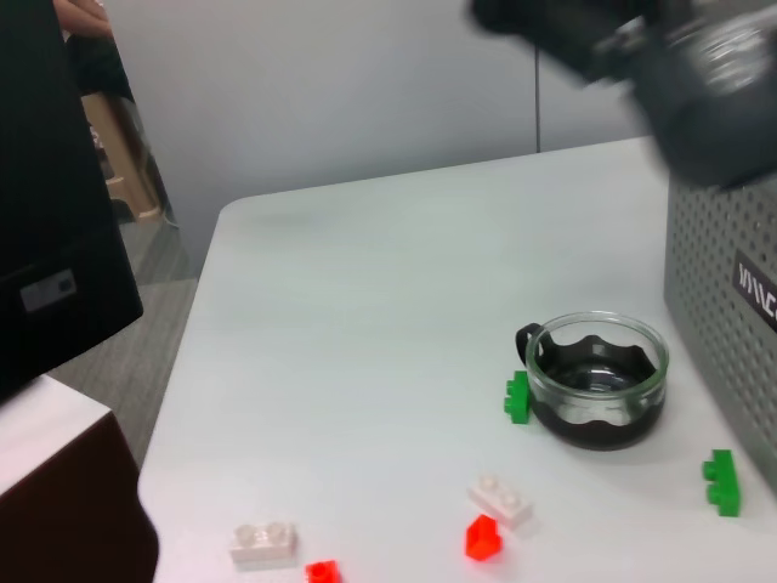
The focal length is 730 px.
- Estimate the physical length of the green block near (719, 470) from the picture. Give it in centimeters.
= 3.3
